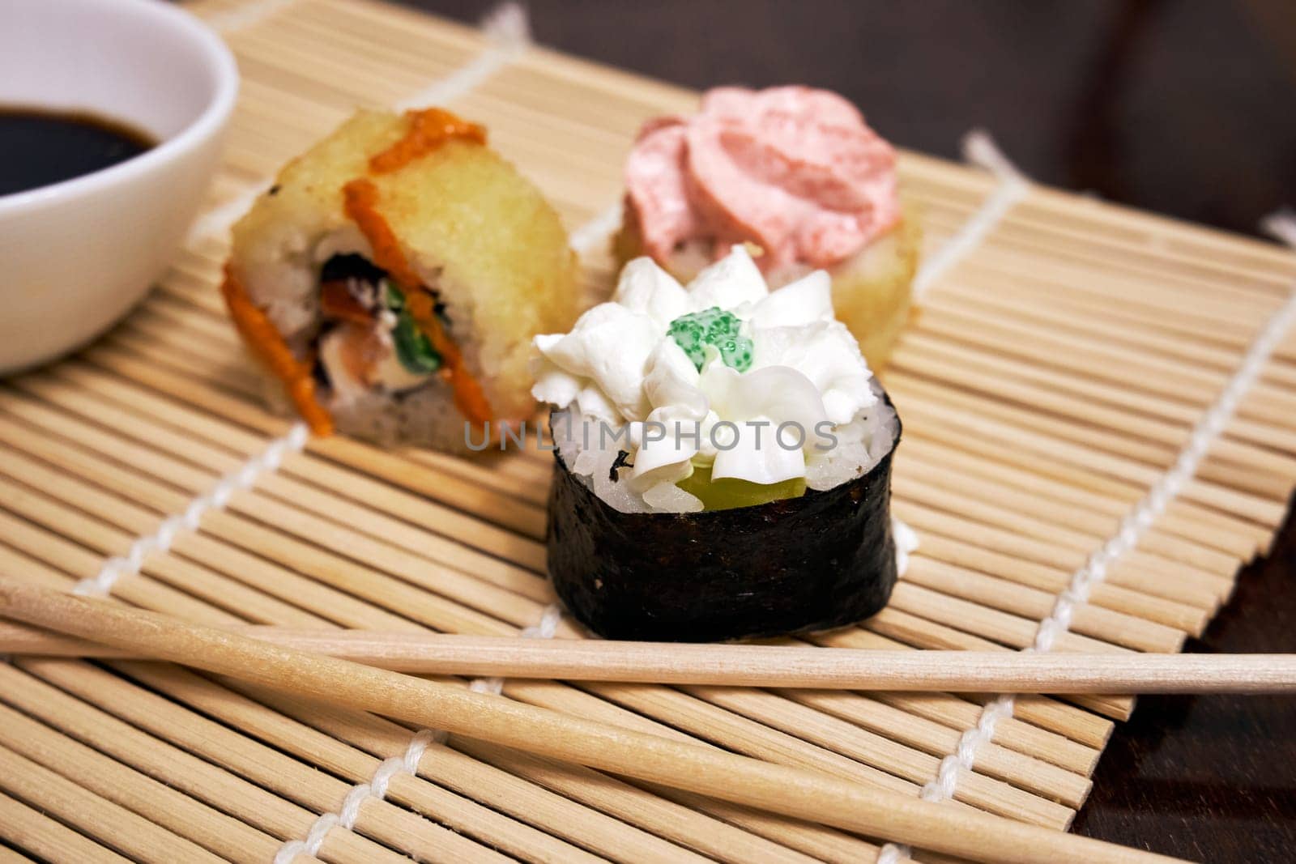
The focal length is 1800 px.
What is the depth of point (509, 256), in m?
0.249
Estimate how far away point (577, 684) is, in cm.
22.7
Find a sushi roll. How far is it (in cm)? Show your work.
Position in the image: (716, 459)
Edges: (650, 261), (766, 634)
Size in the image = sqrt((766 - 650)**2 + (634 - 261)**2) = 391 px
True size ~ 4.8 cm
Depth = focal length * true size / size in the image = 1800 * 4.8 / 391 = 22.1 cm
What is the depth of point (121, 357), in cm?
28.0
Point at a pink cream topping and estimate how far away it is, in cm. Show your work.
Position in the image: (764, 177)
Edges: (626, 175), (893, 177)
Size in the image = sqrt((893 - 626)**2 + (177 - 175)**2) = 267 px
True size ~ 3.9 cm
Depth = focal length * true size / size in the image = 1800 * 3.9 / 267 = 26.3 cm
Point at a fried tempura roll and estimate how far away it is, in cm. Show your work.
Position in the image: (401, 280)
Edges: (248, 213), (567, 326)
Size in the image = sqrt((567 - 248)**2 + (326 - 213)**2) = 338 px
True size ~ 4.8 cm
Depth = focal length * true size / size in the image = 1800 * 4.8 / 338 = 25.6 cm
